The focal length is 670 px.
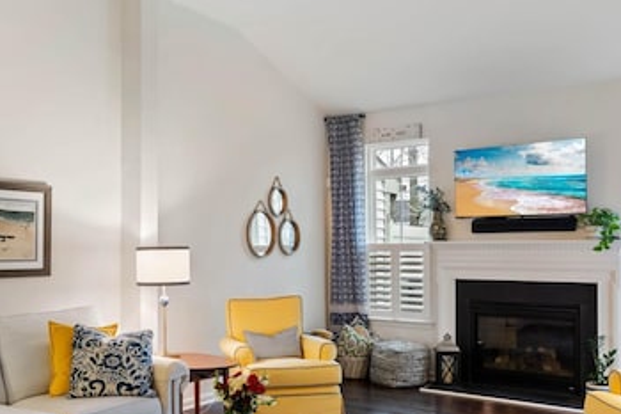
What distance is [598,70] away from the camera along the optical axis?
598 centimetres

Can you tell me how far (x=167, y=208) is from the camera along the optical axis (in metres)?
5.33

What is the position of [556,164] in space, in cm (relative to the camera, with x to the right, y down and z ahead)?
(209, -35, 614)

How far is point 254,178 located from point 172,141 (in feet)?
3.60

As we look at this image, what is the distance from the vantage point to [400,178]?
7094 mm

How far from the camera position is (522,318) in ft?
21.0

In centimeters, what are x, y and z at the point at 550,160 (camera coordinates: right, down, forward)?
(205, -39, 616)

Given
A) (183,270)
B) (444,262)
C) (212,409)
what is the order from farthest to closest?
(444,262), (212,409), (183,270)

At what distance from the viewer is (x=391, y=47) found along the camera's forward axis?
6167mm

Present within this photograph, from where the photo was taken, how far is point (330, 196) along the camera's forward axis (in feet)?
23.6

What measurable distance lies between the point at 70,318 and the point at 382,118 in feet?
13.5

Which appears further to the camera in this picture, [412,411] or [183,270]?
[412,411]

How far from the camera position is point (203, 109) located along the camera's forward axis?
18.8ft

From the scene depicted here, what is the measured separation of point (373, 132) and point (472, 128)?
1028 millimetres

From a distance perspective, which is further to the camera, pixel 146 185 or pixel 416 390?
pixel 416 390

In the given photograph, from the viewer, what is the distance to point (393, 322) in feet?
22.8

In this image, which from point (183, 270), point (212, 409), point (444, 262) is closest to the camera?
point (183, 270)

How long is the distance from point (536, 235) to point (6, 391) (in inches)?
183

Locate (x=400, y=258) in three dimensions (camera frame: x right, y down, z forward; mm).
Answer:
(892, 531, 6968)

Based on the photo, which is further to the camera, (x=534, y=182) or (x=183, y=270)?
(x=534, y=182)

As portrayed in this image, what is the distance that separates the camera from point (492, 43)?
5.90m

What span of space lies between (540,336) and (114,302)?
3.86m

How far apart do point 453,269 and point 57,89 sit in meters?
3.99
